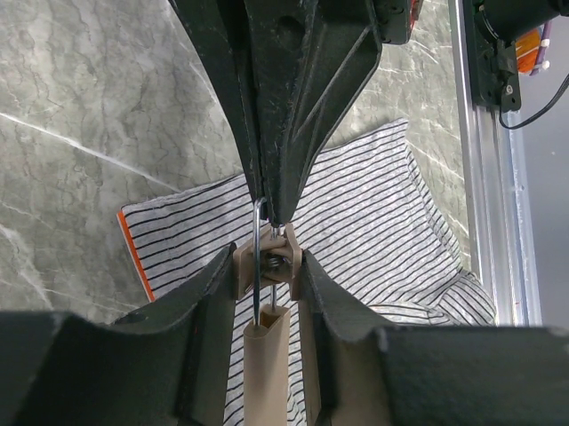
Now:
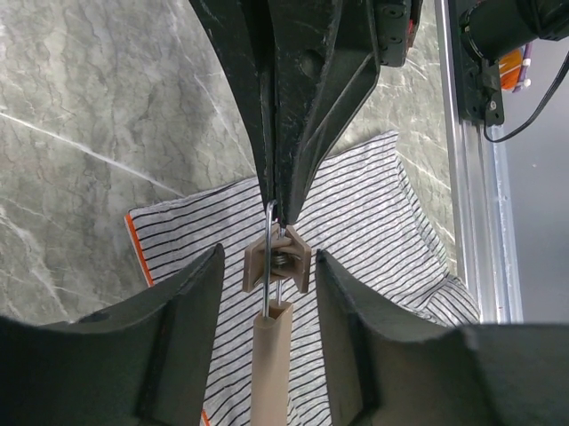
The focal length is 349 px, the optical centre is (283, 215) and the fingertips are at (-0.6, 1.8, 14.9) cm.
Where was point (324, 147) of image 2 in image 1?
[320, 137]
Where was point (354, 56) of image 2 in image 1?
[349, 31]
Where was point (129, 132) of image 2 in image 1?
[121, 125]
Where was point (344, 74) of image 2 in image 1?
[338, 52]
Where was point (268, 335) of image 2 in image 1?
[260, 346]
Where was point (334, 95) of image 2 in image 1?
[327, 76]
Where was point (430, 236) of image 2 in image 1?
[443, 229]
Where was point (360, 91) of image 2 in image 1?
[360, 73]
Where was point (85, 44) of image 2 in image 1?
[72, 32]
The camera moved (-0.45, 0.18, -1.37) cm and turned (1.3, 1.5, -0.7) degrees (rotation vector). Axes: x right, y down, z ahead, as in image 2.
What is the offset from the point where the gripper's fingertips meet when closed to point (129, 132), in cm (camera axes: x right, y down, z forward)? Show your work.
Match in image 1: (121, 125)
Lens distortion: small
Without the rotation = (121, 125) rotated by (-1.3, -1.5, 0.7) degrees = (112, 130)
Shift in x = 112 - 129 = -17 px
Pixels from centre = 112 - 283 = -171 px
Depth = (focal length × move right - pixels from centre × move ahead) / shift = (349 × (-0.45) - (-171) × (-1.37)) / (-17) = (-157.05 - 234.27) / (-17) = -391.32 / (-17) = 23.0 cm
Right of the camera = (x - centre x) × depth / focal length = (129 - 283) × 23.0 / 349 = -10.1 cm
Down from the camera = (y - centre y) × depth / focal length = (132 - 215) × 23.0 / 349 = -5.5 cm
From the fingertips = (right, down, depth) - fingertips = (-10.1, -5.5, 23.0) - (-0.6, 1.8, 14.9) = (-9.5, -7.3, 8.1) cm
Is that point where the fingertips would close? no
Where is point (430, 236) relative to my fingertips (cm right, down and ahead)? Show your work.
Match in image 1: (443, 229)
Lens distortion: small
Without the rotation = (443, 229) rotated by (-1.3, -1.5, 0.7) degrees = (432, 239)
Shift in y = 239 - 236 = 3 px, too small to triangulate
Depth ≈ 33.2 cm
Right of the camera = (x - centre x) × depth / focal length = (430 - 283) × 33.2 / 349 = 14.0 cm
Down from the camera = (y - centre y) × depth / focal length = (236 - 215) × 33.2 / 349 = 2.0 cm
From the fingertips = (right, down, depth) - fingertips = (14.0, 2.0, 33.2) - (-0.6, 1.8, 14.9) = (14.6, 0.2, 18.3) cm
Is that point where the fingertips would close? no
